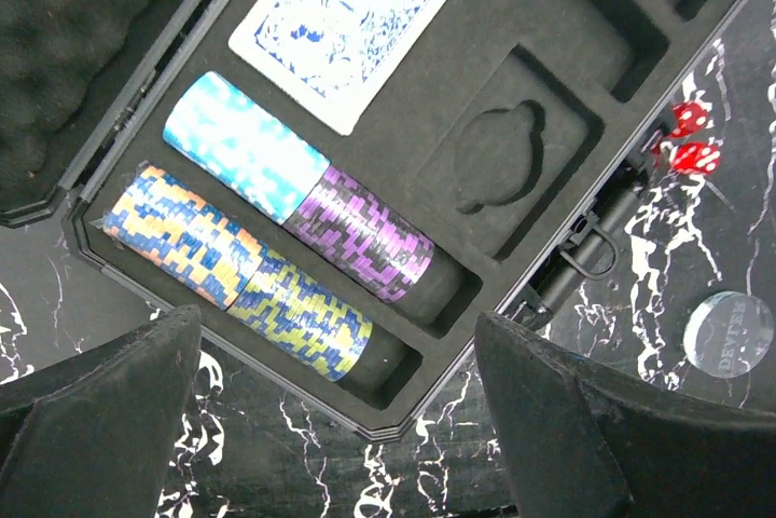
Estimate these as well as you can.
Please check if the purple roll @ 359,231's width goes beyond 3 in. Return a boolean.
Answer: false
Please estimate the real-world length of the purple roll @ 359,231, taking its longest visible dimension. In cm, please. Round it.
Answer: It's 7 cm long.
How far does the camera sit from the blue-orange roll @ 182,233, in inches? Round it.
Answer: Roughly 8 in.
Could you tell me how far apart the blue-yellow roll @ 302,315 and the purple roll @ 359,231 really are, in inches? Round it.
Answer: Straight line: 2 in.
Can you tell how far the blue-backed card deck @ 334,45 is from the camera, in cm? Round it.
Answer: The camera is 21 cm from the blue-backed card deck @ 334,45.
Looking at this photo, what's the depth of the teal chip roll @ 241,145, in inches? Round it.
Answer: 8 in.
